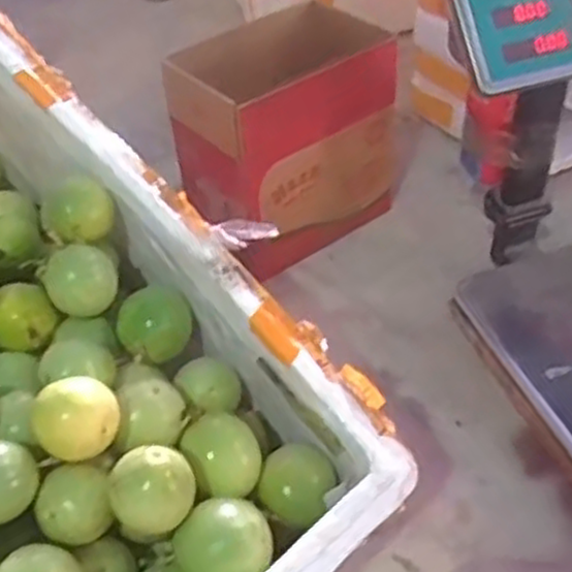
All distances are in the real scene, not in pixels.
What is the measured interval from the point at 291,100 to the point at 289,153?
0.07 m

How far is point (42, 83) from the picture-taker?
25.10 inches

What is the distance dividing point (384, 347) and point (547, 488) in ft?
0.87

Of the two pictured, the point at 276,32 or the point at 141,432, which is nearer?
the point at 141,432

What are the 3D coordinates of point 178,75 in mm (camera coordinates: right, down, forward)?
(-133, -258, 935)

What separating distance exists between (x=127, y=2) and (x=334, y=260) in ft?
3.58

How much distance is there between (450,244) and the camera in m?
1.11

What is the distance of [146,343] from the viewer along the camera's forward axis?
605 mm

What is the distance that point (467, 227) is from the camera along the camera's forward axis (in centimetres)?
111.1

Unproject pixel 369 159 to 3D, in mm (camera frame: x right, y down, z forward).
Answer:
(114, -173, 1051)

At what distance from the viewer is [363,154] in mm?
1041

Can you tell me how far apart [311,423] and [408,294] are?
52.5 cm

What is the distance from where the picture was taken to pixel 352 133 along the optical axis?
1.01 m

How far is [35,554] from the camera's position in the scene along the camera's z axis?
47.7 cm

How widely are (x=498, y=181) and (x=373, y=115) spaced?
0.18 meters

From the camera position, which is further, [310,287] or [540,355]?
[310,287]

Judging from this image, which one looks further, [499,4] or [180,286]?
[499,4]

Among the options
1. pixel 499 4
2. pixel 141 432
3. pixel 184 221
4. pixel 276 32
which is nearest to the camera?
pixel 141 432

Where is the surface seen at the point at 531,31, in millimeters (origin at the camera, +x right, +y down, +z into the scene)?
(251, -261, 794)

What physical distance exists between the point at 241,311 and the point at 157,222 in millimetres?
101

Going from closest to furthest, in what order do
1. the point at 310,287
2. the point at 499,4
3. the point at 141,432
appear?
the point at 141,432 → the point at 499,4 → the point at 310,287

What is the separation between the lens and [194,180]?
1.06 metres

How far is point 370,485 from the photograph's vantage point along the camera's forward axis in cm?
52.2
